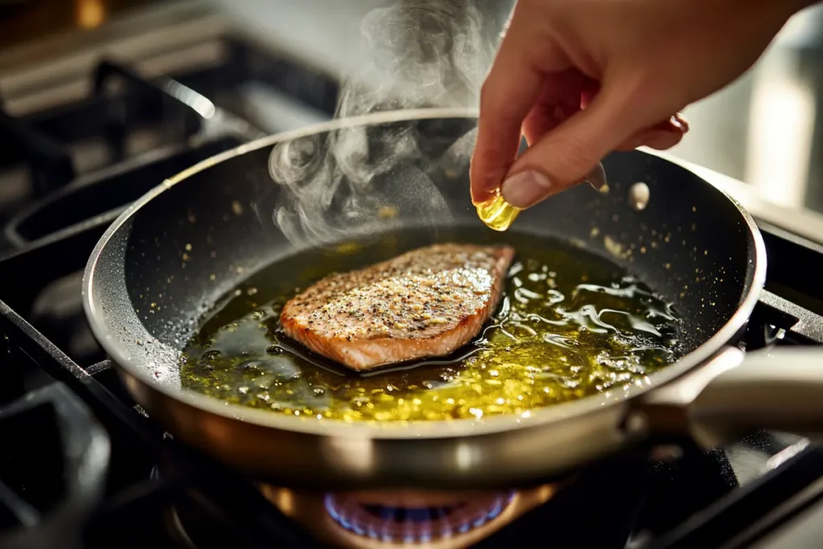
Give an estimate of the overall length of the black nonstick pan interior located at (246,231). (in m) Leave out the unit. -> 0.309
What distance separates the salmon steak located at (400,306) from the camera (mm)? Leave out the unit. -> 574
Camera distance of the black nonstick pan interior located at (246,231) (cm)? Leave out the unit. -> 63.9
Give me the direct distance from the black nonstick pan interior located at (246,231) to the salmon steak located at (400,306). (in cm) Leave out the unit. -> 10.8
